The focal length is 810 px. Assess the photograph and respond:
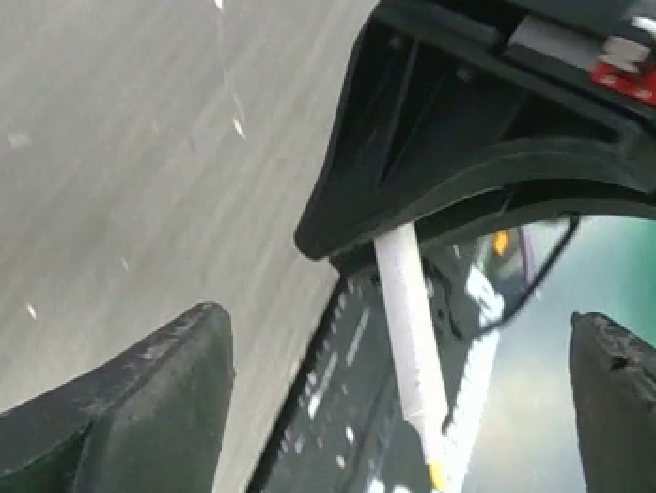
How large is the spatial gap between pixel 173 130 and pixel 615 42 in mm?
286

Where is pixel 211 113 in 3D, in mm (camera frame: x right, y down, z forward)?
(-61, -72, 446)

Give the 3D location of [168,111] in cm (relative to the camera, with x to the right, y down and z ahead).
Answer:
(-8.1, -6.9, 42.7)

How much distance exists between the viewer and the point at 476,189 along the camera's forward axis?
224mm

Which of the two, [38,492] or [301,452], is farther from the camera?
[301,452]

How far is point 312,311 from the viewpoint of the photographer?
453mm

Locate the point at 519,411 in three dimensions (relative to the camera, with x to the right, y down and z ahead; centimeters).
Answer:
(13.3, 11.3, 55.1)

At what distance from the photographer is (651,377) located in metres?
0.099

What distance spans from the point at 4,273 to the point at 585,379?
0.278m

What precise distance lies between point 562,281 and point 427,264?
0.170m

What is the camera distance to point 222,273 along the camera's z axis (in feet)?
1.378

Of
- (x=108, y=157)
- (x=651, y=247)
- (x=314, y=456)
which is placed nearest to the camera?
(x=108, y=157)

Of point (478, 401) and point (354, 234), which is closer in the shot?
point (354, 234)

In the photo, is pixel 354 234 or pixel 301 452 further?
pixel 301 452

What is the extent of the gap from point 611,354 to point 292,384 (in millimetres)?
332

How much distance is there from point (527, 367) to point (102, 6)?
364mm

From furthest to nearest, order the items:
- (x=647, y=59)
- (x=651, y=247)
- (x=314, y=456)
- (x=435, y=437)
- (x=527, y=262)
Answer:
(x=651, y=247), (x=527, y=262), (x=314, y=456), (x=435, y=437), (x=647, y=59)

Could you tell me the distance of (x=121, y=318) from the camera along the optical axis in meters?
0.375

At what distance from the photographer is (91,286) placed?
0.370 metres

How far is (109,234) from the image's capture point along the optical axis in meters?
0.385

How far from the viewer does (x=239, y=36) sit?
479 millimetres

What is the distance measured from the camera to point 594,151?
0.187m
